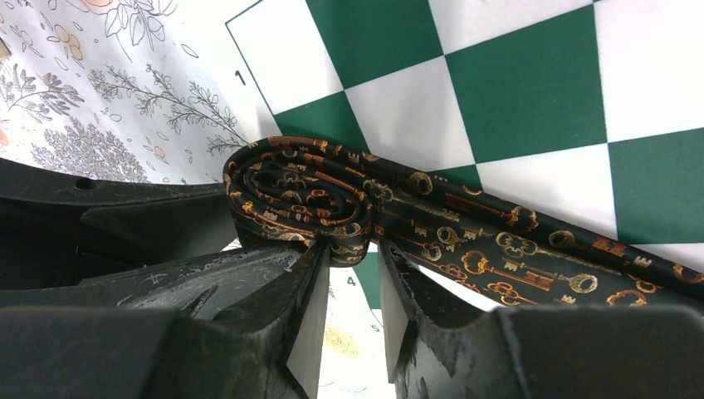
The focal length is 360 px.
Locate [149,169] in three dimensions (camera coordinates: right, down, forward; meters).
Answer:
(-0.127, -0.021, 0.220)

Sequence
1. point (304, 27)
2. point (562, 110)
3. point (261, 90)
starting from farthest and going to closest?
point (261, 90) > point (304, 27) > point (562, 110)

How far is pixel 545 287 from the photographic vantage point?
121 mm

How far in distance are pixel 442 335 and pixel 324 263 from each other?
0.084 meters

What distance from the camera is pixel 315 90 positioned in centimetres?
13.2

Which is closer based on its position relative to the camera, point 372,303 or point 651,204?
point 651,204

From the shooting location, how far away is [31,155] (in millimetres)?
291

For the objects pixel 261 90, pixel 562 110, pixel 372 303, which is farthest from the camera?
pixel 372 303

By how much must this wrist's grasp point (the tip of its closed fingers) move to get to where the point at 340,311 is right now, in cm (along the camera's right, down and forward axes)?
(-0.8, 4.6, 6.5)

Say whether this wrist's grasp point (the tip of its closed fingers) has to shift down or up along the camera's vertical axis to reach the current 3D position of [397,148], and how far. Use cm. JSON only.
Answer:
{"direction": "up", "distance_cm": 3.8}

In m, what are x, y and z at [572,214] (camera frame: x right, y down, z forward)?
(0.070, 0.004, 0.115)

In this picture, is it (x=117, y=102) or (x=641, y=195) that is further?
(x=117, y=102)

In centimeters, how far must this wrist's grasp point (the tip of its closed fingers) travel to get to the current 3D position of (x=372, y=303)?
5.6

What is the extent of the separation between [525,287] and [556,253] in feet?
0.060

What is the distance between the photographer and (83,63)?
188 mm

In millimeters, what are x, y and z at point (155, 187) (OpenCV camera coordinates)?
(-86, -7, 154)

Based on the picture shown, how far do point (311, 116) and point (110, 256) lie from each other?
0.360 feet

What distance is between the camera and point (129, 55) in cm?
16.9

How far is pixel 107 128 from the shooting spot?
0.214 meters

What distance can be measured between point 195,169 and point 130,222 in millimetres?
57

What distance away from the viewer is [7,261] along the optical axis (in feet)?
0.430

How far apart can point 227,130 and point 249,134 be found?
0.014 m

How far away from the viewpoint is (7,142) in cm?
29.6

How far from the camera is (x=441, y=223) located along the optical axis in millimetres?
127

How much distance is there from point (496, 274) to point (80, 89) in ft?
0.785

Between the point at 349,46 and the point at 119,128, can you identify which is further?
the point at 119,128

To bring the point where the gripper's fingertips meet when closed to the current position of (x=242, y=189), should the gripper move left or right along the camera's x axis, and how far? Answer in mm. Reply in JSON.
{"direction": "left", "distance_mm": 41}
